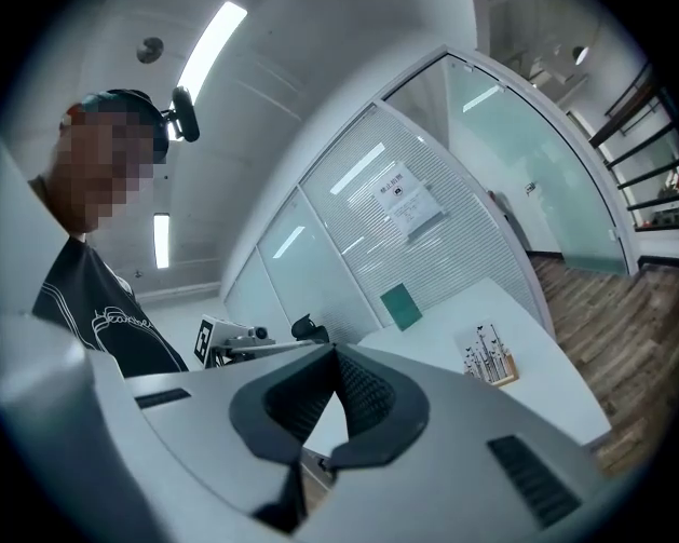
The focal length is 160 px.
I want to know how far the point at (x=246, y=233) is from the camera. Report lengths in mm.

About 2349 millimetres

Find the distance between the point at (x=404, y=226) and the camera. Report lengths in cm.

About 108.8 centimetres

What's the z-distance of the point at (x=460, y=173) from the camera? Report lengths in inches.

About 31.7 inches

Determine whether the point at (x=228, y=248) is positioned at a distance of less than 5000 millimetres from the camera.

Yep

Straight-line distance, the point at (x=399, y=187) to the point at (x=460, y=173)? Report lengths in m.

About 0.425 metres

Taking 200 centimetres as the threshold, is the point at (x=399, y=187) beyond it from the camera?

Nope

